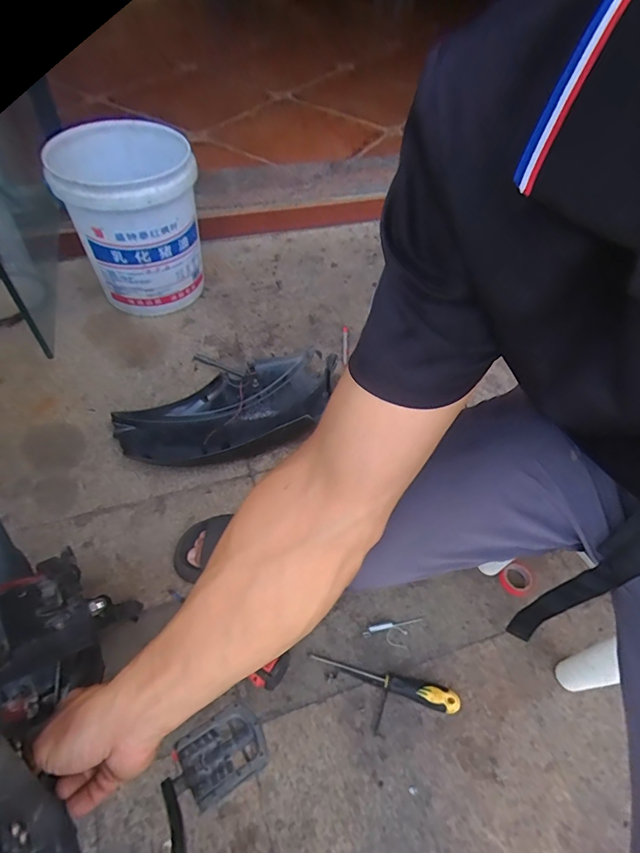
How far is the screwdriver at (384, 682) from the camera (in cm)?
66.9
